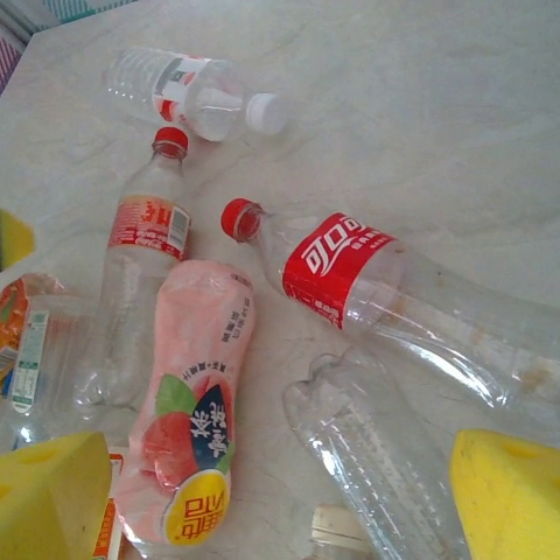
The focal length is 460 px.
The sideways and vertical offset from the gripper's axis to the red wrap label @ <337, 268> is 3.5 centimeters to the right and 3.4 centimeters down.
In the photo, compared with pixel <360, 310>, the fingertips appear lower.
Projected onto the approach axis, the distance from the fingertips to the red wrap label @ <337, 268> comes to 16.5 centimeters.
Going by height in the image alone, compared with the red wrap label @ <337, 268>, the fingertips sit lower.
